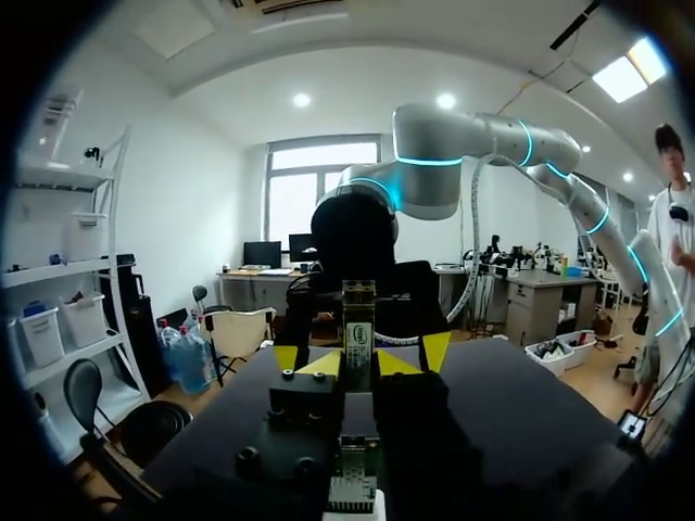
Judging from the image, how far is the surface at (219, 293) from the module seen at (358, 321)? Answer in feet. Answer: 9.7
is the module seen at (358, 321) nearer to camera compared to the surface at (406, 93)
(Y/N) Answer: Y
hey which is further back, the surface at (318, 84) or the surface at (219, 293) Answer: surface at (219, 293)
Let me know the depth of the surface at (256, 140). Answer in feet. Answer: 9.0
